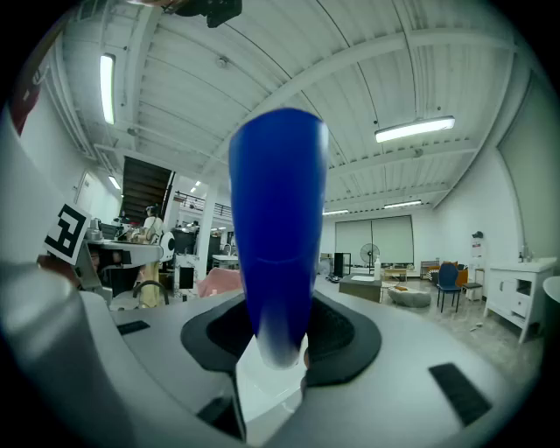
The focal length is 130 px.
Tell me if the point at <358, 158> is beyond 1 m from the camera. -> yes
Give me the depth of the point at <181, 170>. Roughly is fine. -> 2.5 m
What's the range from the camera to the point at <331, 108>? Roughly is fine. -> 1.4 m
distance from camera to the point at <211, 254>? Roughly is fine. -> 3.2 m
